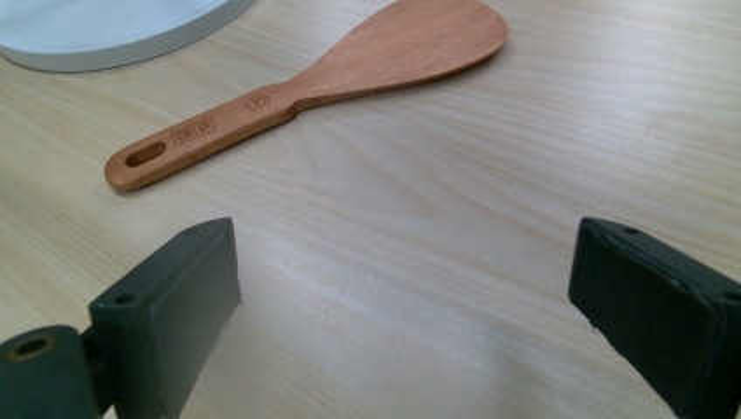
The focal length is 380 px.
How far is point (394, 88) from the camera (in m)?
0.19
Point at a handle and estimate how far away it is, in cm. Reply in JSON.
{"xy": [163, 152], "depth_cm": 18.1}
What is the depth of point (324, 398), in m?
0.12
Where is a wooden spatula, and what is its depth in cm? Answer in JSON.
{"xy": [425, 39], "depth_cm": 20.7}
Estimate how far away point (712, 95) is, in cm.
17.7
